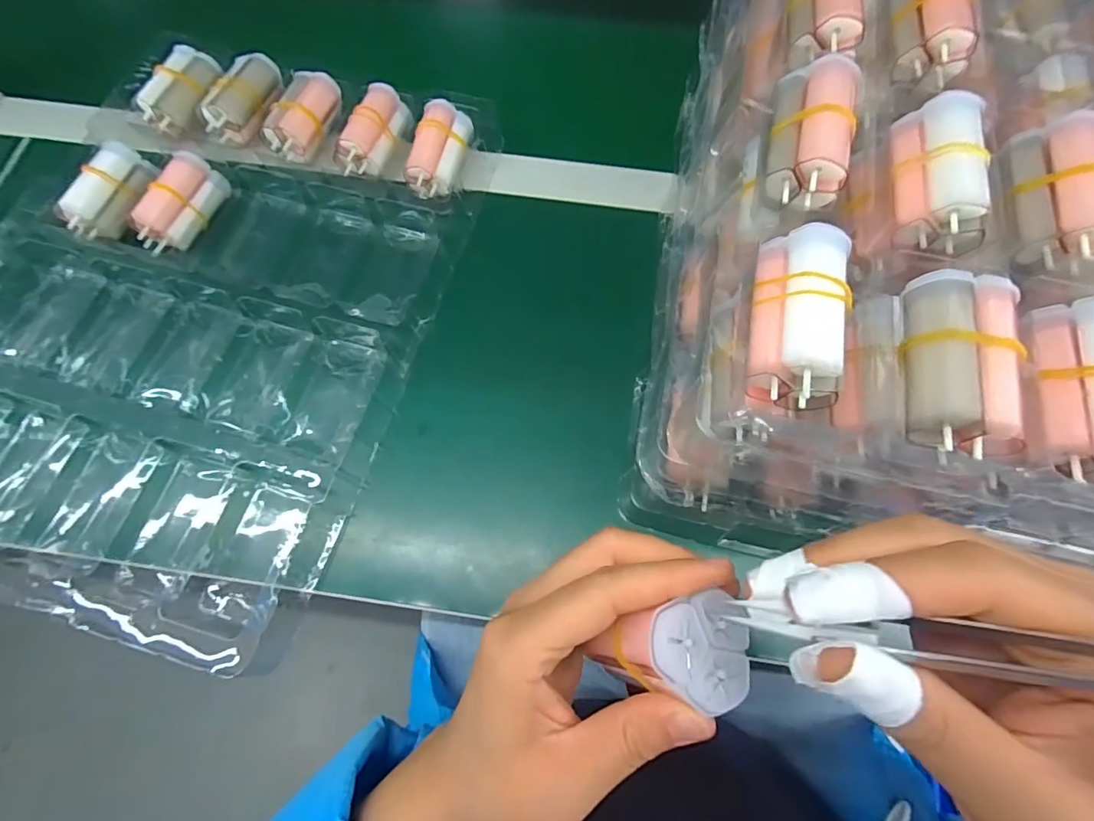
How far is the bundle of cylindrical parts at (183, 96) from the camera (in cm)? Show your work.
Edges: (198, 50), (153, 128)
True size ≈ 6.6 cm
Size in pixels = √((198 − 153)² + (128 − 50)²) = 90 px
Focal length ≈ 500 px
Depth = focal length × true size / size in pixels = 500 × 6.6 / 90 = 36.7 cm
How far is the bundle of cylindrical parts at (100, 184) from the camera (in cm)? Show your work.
Edges: (128, 147), (78, 234)
True size ≈ 6.8 cm
Size in pixels = √((128 − 78)² + (234 − 147)²) = 100 px
Depth = focal length × true size / size in pixels = 500 × 6.8 / 100 = 34.0 cm
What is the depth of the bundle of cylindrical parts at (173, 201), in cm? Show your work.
Edges: (208, 164), (143, 245)
True size ≈ 7.1 cm
Size in pixels = √((208 − 143)² + (245 − 164)²) = 104 px
Depth = focal length × true size / size in pixels = 500 × 7.1 / 104 = 34.1 cm
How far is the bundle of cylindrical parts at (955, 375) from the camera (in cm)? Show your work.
Edges: (963, 270), (963, 449)
True size ≈ 6.5 cm
Size in pixels = 449 − 270 = 179 px
Depth = focal length × true size / size in pixels = 500 × 6.5 / 179 = 18.2 cm
